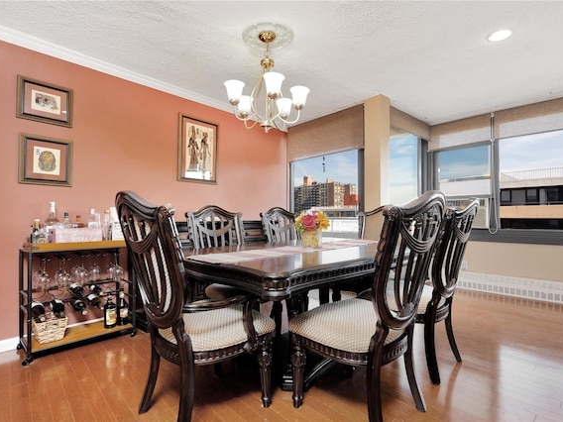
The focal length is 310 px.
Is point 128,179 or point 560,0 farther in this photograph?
point 128,179

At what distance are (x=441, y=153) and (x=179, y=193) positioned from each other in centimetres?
380

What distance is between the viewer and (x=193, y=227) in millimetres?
2537

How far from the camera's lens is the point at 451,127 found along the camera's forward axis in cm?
435

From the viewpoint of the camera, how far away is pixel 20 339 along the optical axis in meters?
2.40

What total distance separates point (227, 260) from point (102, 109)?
2.23m

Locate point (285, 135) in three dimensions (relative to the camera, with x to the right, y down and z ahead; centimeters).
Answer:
(8, -119, 479)

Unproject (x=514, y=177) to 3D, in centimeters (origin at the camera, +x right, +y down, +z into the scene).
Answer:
(307, -44, 392)

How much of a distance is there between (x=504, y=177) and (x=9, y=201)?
532 centimetres

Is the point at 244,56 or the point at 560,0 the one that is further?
the point at 244,56

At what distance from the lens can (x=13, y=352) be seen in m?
2.38

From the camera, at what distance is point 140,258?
4.62 feet

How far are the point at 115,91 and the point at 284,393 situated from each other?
119 inches

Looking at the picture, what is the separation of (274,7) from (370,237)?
8.38ft

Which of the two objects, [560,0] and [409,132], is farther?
[409,132]

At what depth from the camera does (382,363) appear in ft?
4.38

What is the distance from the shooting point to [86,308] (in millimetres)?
2743

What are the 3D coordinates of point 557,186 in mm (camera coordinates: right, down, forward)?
(3407, -299, 3662)

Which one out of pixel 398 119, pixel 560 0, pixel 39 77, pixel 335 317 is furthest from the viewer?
pixel 398 119

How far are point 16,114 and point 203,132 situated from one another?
1715 mm

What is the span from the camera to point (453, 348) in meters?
2.02

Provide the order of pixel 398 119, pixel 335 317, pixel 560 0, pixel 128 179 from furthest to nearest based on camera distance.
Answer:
pixel 398 119 → pixel 128 179 → pixel 560 0 → pixel 335 317

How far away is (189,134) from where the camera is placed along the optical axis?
360cm
